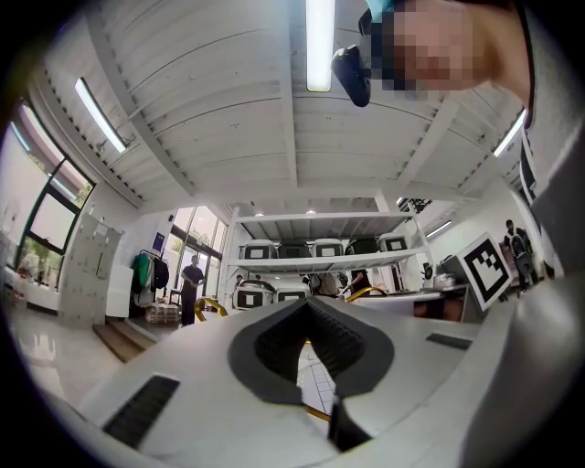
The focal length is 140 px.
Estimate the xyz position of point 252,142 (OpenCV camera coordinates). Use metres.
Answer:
(-0.595, -1.128, 1.482)

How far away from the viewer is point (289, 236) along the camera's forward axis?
168.4cm

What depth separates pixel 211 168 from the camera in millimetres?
1759

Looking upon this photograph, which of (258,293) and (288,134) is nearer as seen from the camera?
(258,293)

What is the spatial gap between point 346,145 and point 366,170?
0.610 metres

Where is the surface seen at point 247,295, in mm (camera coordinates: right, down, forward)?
(-437, 516, 1030)

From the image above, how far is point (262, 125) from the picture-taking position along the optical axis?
130.0 cm

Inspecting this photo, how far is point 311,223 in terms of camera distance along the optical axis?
4.671 ft

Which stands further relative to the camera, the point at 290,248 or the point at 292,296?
the point at 290,248

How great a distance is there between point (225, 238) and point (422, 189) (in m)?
6.715

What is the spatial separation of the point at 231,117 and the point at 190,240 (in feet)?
13.421

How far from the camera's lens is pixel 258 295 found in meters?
1.031

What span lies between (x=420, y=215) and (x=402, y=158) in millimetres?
3576

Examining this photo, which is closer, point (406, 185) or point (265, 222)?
point (265, 222)

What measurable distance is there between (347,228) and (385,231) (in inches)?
23.11

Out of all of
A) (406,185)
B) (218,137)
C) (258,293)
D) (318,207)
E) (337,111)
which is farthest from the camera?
(318,207)

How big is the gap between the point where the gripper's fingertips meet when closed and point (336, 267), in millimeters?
1324

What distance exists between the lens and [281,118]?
1.241m

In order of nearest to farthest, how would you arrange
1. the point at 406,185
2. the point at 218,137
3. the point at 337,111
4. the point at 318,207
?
the point at 337,111 < the point at 218,137 < the point at 406,185 < the point at 318,207

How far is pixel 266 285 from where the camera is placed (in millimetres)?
1109

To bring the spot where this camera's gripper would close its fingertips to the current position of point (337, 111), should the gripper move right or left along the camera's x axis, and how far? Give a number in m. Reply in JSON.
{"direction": "right", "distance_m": 0.392}

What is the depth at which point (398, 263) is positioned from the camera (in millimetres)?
1586

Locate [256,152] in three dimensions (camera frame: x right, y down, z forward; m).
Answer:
(-0.583, -1.063, 1.618)

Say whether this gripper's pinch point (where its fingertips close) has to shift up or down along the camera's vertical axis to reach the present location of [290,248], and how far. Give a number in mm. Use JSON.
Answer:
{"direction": "down", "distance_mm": 89}

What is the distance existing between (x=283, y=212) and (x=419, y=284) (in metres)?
5.197

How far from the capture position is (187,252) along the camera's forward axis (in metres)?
3.621

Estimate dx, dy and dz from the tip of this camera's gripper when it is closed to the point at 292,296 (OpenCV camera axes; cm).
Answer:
(-7.1, 46.7, 95.3)
